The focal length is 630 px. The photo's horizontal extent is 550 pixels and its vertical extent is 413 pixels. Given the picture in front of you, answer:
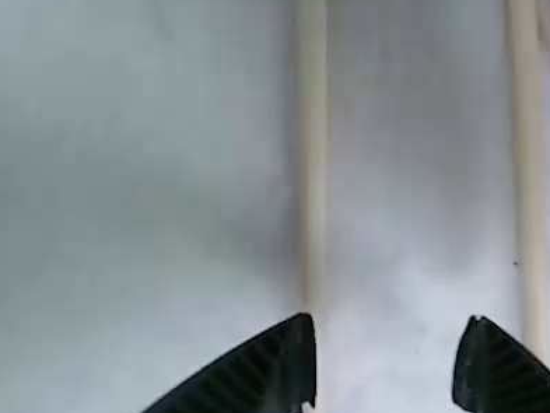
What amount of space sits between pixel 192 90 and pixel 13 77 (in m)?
0.039

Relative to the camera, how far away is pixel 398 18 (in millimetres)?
146

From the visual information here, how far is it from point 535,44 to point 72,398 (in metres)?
0.141

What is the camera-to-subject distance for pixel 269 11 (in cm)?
14.3

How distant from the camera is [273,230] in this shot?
0.153 metres

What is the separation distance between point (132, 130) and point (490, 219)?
0.089m

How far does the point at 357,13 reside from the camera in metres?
0.145

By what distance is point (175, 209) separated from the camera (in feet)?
0.498

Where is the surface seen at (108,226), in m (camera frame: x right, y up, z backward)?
(-0.039, -0.005, -0.152)

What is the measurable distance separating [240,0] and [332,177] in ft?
0.147

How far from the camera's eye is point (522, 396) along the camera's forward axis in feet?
0.327

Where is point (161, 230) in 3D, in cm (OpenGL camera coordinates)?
(-2.7, -0.6, -15.3)

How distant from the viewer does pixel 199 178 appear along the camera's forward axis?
150mm

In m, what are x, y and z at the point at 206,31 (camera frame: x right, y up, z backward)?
(-0.015, 0.039, -0.144)

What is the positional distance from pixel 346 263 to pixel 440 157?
0.035 metres

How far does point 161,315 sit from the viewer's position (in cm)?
15.6

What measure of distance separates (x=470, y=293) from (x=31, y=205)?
0.354 feet

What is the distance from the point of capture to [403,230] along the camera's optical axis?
0.155 m
